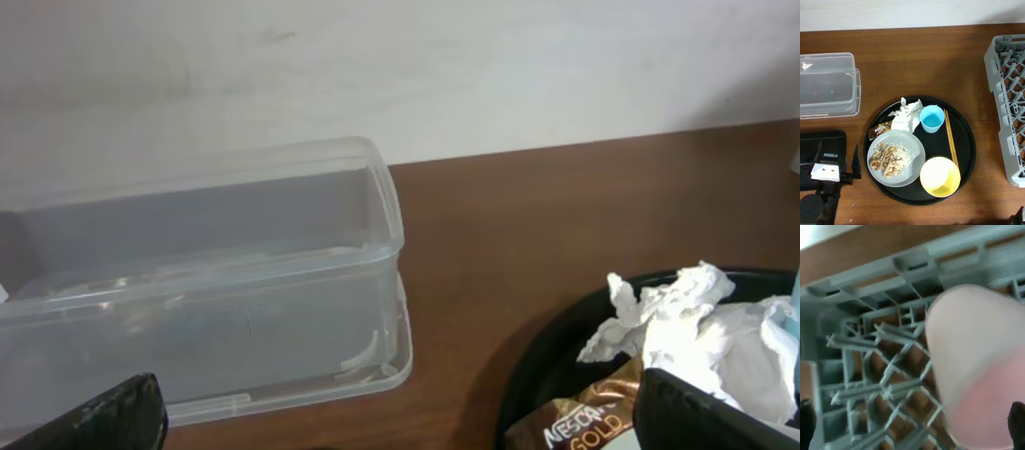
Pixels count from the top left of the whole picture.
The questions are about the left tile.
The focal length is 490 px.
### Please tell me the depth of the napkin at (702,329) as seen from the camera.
Approx. 28.1 centimeters.

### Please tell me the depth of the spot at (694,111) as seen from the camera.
Approx. 65.5 centimeters.

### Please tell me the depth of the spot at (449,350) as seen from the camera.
Approx. 34.3 centimeters.

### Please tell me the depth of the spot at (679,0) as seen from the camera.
Approx. 58.0 centimeters.

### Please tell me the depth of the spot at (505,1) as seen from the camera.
Approx. 55.2 centimeters.

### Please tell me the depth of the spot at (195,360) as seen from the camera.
Approx. 29.5 centimeters.

